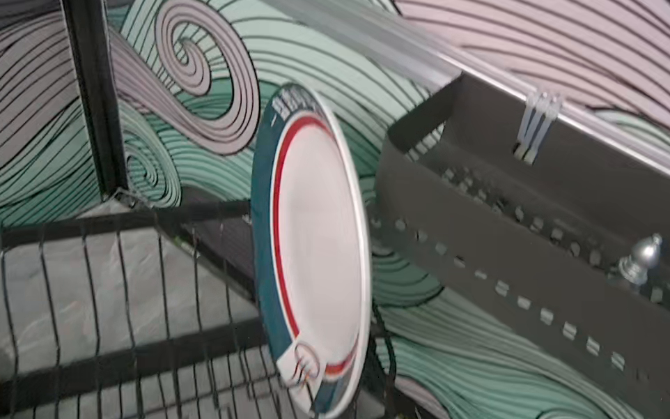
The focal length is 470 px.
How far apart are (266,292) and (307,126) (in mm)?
138

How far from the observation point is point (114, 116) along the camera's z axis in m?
0.715

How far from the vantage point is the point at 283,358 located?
35.0 cm

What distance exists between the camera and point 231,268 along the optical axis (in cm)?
68.1

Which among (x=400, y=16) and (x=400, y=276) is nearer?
(x=400, y=16)

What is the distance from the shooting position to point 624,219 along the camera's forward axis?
11.71 inches

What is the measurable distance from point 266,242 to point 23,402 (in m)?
0.303

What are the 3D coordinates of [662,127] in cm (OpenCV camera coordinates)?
(22.5, -5.2, 29.3)

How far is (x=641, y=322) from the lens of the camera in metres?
0.197

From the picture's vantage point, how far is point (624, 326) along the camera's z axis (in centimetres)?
20.3

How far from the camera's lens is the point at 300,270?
339 millimetres

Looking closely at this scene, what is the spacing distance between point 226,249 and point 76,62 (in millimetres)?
294

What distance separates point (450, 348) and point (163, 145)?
462 millimetres

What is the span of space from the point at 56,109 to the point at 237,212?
0.396 m

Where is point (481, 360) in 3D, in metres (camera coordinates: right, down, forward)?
(0.163, 0.154, 0.499)

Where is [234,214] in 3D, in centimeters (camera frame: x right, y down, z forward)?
(-8.1, 0.4, 41.6)

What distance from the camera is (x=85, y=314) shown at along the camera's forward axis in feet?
1.985

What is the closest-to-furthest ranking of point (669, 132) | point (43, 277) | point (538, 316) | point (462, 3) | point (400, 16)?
point (538, 316) → point (669, 132) → point (462, 3) → point (400, 16) → point (43, 277)

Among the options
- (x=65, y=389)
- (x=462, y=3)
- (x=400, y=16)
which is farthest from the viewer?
(x=65, y=389)

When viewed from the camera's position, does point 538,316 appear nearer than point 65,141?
Yes

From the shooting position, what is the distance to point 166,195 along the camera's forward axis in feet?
2.441

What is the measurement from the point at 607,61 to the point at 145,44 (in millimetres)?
524

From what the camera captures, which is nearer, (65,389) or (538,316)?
(538,316)
